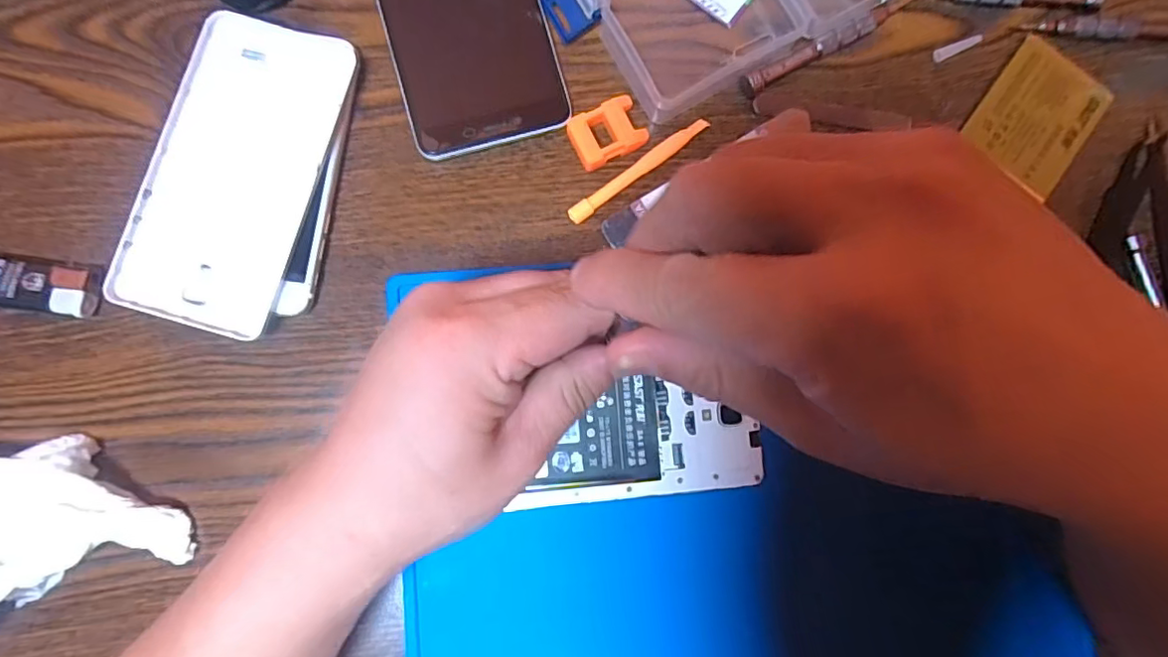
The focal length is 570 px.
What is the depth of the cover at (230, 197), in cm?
26.8
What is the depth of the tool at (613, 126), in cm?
27.9
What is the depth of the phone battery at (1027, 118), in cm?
29.2
